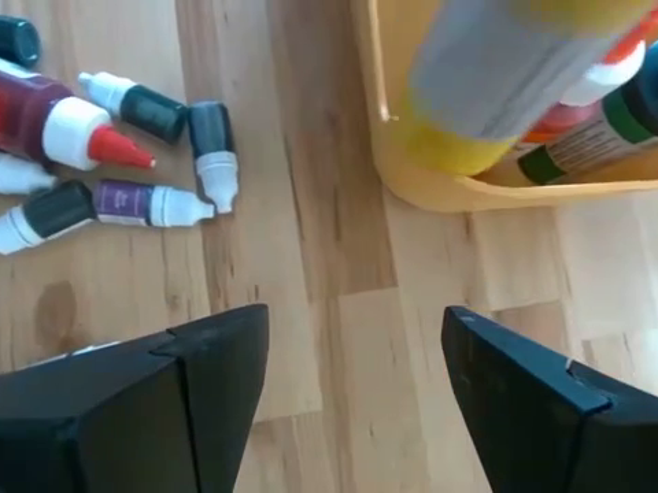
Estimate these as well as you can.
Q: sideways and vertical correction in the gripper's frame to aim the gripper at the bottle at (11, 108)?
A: The gripper should go 12.8 cm left and 4.6 cm up.
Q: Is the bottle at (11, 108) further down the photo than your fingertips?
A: No.
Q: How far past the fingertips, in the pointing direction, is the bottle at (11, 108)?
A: About 8.1 cm.
